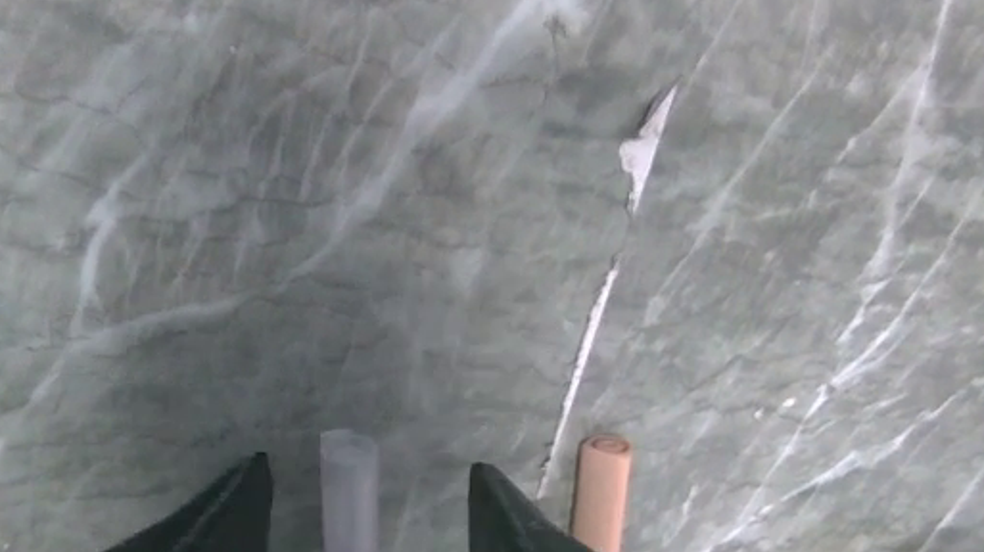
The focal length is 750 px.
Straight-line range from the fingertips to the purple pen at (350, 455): 1.3 cm.
